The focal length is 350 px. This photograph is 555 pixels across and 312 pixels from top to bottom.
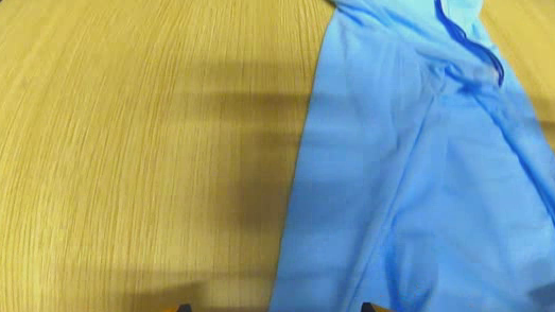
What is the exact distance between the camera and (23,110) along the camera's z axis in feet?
0.834

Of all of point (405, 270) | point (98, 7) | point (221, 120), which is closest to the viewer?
point (405, 270)

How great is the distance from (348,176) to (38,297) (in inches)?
9.91

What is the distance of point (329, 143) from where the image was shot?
250 millimetres

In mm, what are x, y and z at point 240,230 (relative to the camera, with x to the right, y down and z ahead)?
(-25, 57, 221)

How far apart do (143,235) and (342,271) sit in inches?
5.36

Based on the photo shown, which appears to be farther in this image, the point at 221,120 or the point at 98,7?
the point at 98,7

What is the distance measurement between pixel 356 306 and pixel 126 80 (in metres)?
0.273

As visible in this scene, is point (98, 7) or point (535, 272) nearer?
point (535, 272)

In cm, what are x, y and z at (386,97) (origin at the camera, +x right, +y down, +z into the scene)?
(9.2, -5.7, 27.3)

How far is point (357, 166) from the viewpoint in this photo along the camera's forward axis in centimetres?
24.1

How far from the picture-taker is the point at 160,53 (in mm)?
291

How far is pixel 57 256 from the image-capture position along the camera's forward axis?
0.198 m

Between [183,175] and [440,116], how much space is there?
0.715 ft

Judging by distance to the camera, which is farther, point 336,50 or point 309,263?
point 336,50

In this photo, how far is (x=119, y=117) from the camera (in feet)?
0.840

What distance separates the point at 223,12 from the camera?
321mm

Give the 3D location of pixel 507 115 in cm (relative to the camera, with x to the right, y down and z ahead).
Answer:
(22.5, -5.0, 27.7)

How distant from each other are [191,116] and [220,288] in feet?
0.485

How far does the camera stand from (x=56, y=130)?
247mm

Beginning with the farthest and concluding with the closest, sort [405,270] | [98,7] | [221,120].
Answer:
[98,7] > [221,120] > [405,270]

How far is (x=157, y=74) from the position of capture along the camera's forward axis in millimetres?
278

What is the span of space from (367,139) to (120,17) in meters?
0.296
